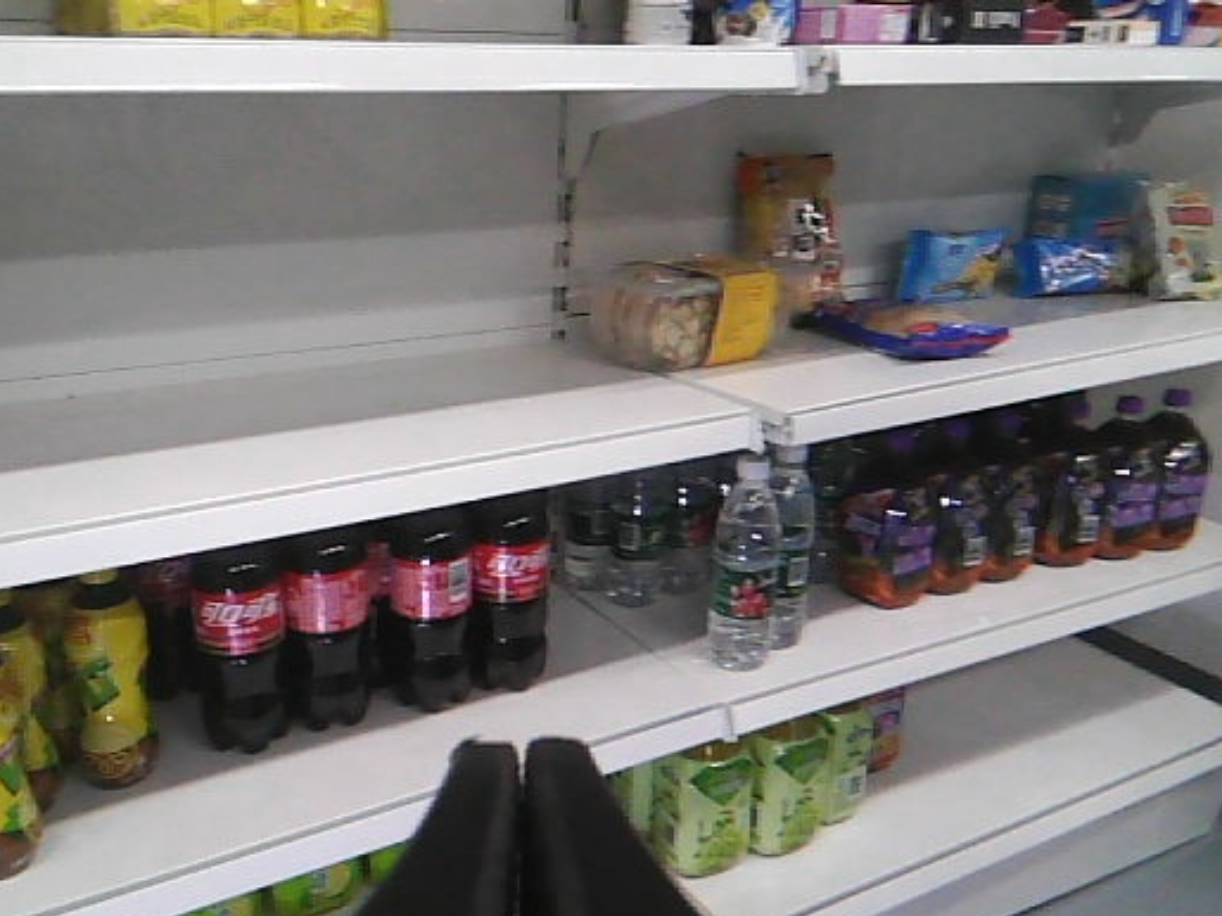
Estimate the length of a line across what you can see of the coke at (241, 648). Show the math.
True size ~ 6.8 cm
Endpoints: (198, 650), (279, 648)
Size in pixels = sqrt((279 - 198)**2 + (650 - 648)**2) = 81 px
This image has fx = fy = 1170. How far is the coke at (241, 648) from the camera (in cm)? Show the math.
Depth = focal length * true size / size in pixels = 1170 * 6.8 / 81 = 98.2 cm
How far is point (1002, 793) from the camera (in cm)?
144.5
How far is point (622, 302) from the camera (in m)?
1.166
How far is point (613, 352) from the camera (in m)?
1.206
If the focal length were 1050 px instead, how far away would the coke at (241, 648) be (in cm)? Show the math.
Depth = focal length * true size / size in pixels = 1050 * 6.8 / 81 = 88.1 cm
